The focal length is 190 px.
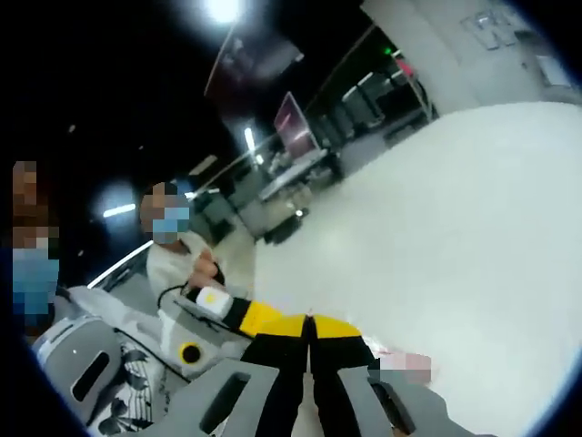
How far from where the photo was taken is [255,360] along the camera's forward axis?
62mm

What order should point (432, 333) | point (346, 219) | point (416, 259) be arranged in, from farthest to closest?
point (346, 219) → point (416, 259) → point (432, 333)

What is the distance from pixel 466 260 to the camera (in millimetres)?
137

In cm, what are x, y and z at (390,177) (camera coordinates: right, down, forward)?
(22.5, -12.2, 44.8)

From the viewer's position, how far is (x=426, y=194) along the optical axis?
0.280m

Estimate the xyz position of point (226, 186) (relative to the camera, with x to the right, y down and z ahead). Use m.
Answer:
(-1.680, -0.867, 3.934)

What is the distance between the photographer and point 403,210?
28.9cm

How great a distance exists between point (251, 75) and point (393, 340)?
838 mm

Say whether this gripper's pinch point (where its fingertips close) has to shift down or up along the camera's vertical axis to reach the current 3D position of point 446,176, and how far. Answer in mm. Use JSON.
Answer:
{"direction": "up", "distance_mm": 149}

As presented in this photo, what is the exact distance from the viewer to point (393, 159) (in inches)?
22.54

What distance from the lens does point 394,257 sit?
0.216m

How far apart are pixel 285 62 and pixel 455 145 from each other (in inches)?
22.29

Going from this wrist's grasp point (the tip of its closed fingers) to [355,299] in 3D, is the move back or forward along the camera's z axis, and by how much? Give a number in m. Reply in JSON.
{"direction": "forward", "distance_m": 0.070}

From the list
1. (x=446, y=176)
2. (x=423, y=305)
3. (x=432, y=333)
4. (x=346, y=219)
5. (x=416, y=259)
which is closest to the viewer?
(x=432, y=333)

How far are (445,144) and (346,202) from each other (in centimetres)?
35.6

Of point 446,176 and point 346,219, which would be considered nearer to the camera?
point 446,176

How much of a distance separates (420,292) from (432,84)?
3055mm

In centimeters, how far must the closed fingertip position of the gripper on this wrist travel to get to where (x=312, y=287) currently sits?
14.2

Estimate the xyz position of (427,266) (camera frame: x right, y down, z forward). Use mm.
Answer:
(132, 43, 169)

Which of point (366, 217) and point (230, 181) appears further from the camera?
point (230, 181)

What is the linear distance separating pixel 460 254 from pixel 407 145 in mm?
645

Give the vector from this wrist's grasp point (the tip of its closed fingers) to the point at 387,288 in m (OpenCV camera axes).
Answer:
(0.078, 0.011, 0.055)

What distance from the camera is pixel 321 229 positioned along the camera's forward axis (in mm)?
428

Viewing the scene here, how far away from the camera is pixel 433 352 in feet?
0.308

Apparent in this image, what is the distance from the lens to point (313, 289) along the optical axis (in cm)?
26.2

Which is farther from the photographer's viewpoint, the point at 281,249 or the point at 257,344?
the point at 281,249

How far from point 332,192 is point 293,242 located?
27.7cm
